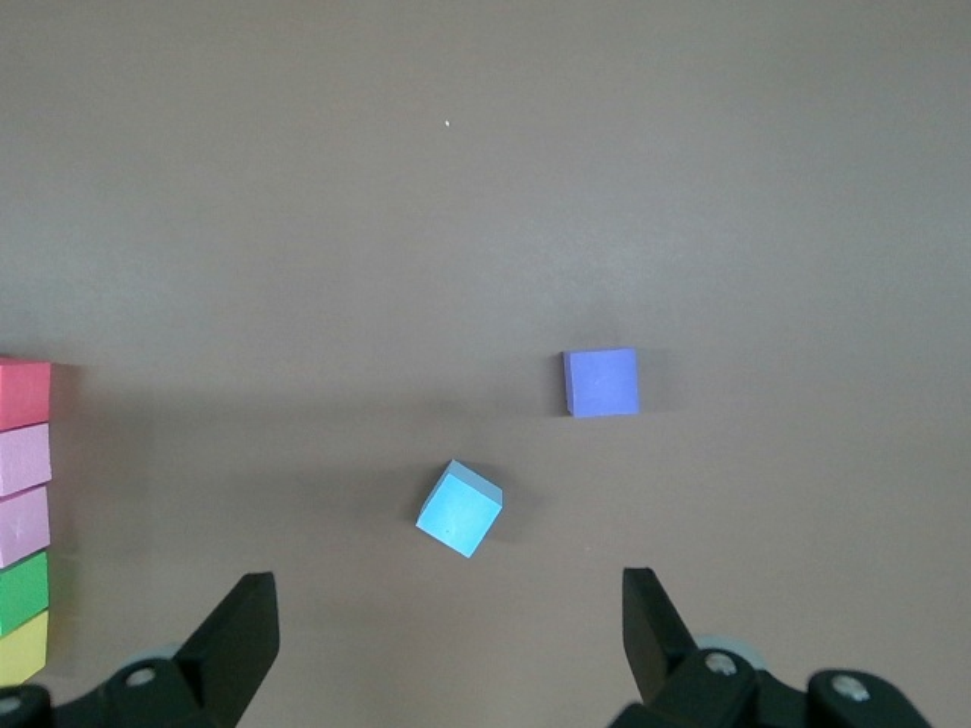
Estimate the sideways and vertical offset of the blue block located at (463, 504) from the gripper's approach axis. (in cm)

0.9 cm left, 11.1 cm down

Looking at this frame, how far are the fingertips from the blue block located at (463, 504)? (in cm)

38.7 cm

